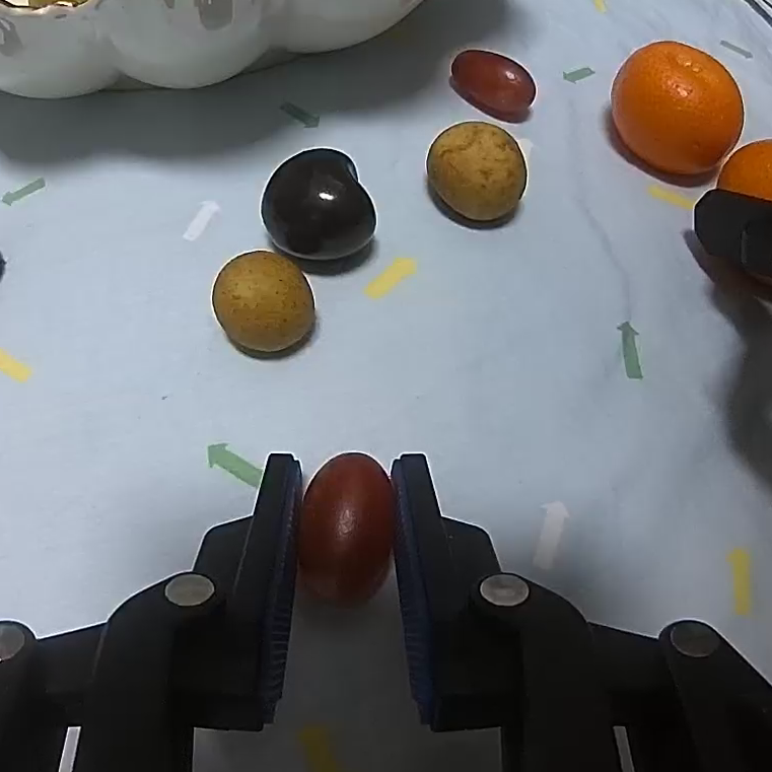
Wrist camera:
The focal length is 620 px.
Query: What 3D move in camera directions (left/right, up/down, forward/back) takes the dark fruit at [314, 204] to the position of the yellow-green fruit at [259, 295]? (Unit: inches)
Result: left: 0.5 inches / down: 0.8 inches / back: 0.4 inches
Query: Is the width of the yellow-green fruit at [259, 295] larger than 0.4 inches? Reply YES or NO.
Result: YES
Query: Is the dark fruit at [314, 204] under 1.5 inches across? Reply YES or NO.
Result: YES
